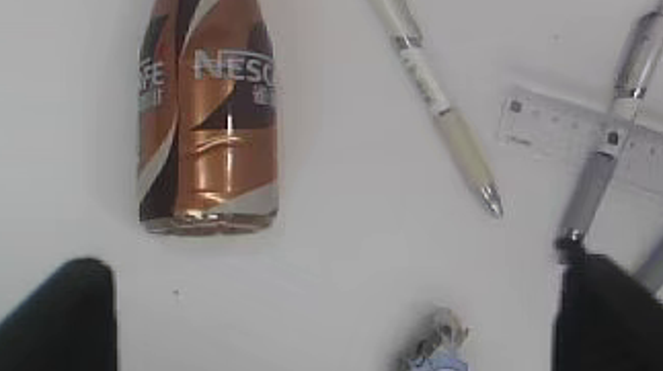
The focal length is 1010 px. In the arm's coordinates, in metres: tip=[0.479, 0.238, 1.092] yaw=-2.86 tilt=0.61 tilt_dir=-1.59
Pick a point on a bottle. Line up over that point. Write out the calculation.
Bottle: at (206, 179)
Spot straight below the gripper: (174, 291)
Gap right in the image ≈ 0.007 m
Gap up in the image ≈ 0.043 m
Image right, in the arm's axes = (cos(yaw), sin(yaw)) = (cos(-2.86), sin(-2.86)) = (-0.961, -0.278)
Image up, in the arm's axes = (-sin(yaw), cos(yaw)) = (0.278, -0.961)
Move = gap right * image right + gap up * image up = 0.007 * (-0.961, -0.278) + 0.043 * (0.278, -0.961) = (0.005, -0.043) m
Target = tip + move = (0.479, 0.238) + (0.005, -0.043) = (0.484, 0.195) m
Distance to move = sqrt(0.005^2 + (-0.043)^2) = 0.043 m
Lined up to begin with (within 0.02 m)? 0.043 >= 0.02, so no
